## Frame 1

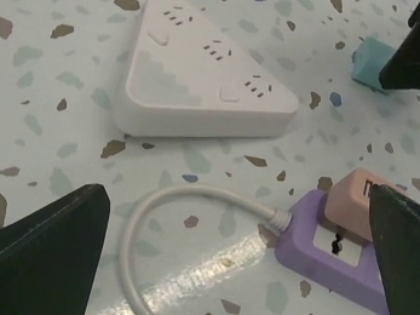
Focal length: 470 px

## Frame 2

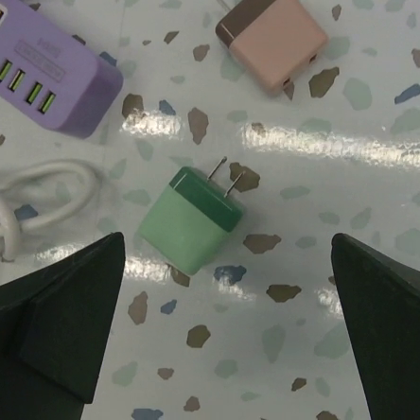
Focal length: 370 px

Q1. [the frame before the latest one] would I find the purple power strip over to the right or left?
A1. right

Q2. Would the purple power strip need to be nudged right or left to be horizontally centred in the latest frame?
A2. right

